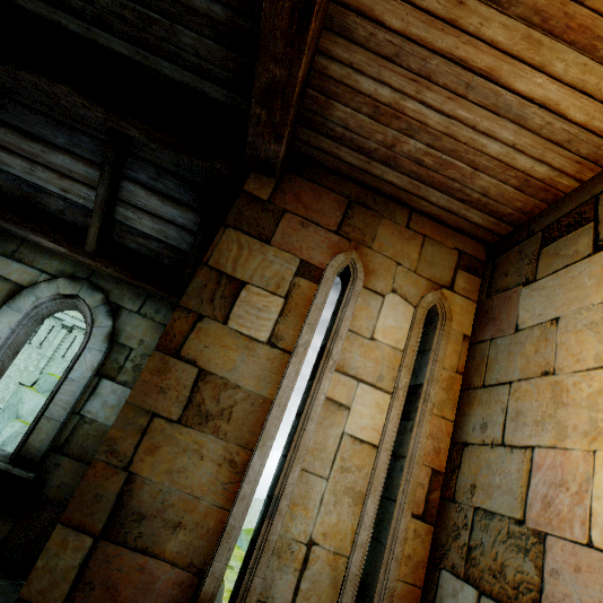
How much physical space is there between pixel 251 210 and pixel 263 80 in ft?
3.56

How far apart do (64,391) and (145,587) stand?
261 centimetres

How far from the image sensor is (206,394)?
2.80m

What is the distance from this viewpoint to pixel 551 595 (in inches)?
72.2

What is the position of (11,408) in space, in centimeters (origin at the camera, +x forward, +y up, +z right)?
(2854, -861, -2328)

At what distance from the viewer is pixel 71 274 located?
458cm

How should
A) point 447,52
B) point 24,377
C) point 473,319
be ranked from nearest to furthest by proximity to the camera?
1. point 447,52
2. point 473,319
3. point 24,377

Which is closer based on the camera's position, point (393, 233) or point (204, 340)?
point (204, 340)

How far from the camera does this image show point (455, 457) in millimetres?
2965

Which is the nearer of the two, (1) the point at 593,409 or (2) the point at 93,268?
(1) the point at 593,409

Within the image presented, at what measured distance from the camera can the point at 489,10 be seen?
7.22ft

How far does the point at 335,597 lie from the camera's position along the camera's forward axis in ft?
8.35

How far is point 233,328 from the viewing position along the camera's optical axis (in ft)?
9.91

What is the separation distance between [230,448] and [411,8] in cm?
324

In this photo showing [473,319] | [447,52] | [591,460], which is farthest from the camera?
[473,319]

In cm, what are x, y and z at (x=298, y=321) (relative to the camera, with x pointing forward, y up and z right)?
(317, -18, -3)

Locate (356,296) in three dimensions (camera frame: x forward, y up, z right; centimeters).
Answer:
(333, 4, 50)

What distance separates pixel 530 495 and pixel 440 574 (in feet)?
3.13

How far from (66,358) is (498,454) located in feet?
123

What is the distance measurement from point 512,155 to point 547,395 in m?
1.88

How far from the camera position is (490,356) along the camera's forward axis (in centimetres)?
310

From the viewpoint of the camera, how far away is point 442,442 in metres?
3.10

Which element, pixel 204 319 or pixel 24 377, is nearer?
pixel 204 319
